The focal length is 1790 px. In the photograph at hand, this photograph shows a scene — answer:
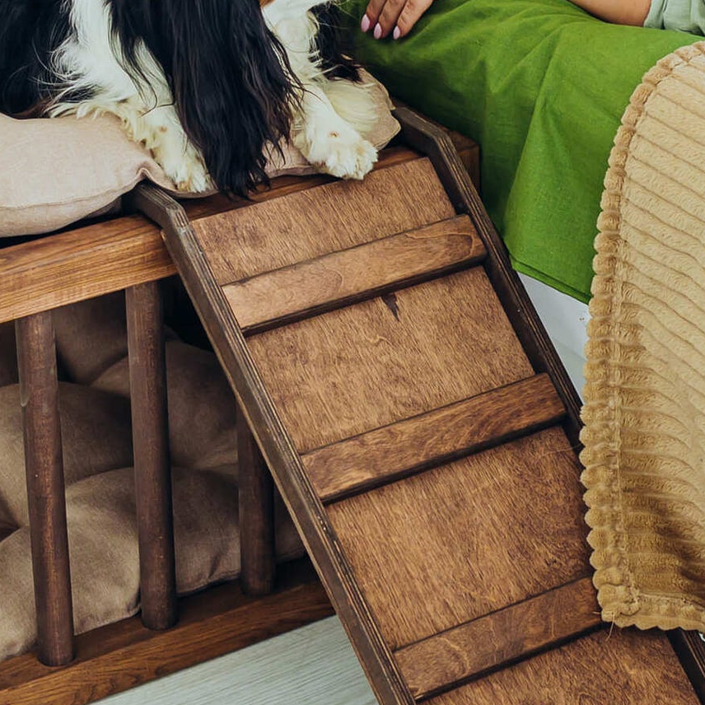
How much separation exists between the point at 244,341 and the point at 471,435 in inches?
7.3

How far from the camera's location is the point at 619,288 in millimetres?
1307

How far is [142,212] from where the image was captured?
1338 mm

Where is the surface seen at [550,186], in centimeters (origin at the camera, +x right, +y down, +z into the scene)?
(15, -13, 137)

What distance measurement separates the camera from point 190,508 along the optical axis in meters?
1.55

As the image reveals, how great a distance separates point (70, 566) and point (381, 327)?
1.11 feet

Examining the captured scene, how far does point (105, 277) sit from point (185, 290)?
9.3 inches

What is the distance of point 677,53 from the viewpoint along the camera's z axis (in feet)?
4.24

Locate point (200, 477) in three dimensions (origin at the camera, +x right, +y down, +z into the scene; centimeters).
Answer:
(-13, 11, 159)

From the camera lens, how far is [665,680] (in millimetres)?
1345

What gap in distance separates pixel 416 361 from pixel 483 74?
9.6 inches

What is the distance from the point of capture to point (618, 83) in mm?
1314

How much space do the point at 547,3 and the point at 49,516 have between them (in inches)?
22.2

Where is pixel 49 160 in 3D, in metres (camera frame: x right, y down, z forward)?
(-0.22, -0.14, 1.28)

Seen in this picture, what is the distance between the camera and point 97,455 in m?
1.61

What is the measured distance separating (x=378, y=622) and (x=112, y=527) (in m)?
0.33

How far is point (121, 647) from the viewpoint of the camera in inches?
57.7

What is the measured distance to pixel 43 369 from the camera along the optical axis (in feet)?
4.40
